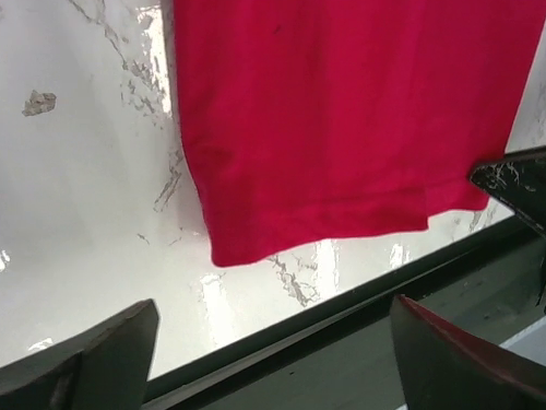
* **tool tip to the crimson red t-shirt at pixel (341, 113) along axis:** 94 mm
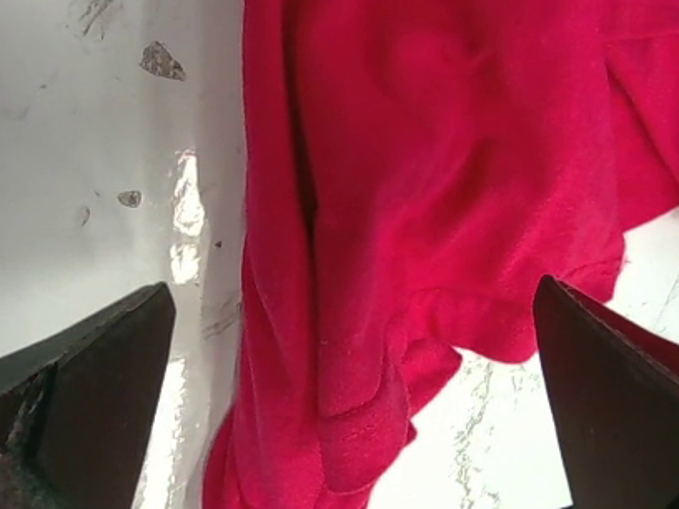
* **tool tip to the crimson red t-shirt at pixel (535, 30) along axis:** 52 mm
